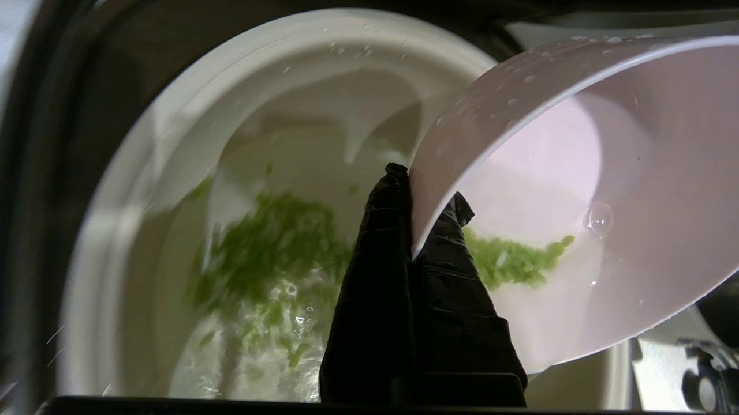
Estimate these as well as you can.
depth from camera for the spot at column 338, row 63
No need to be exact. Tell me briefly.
Depth: 19 centimetres.

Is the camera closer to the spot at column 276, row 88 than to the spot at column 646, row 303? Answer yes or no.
no

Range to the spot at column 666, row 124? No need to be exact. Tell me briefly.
Estimated at 13 centimetres.

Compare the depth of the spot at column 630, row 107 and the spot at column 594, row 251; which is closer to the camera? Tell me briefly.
the spot at column 630, row 107

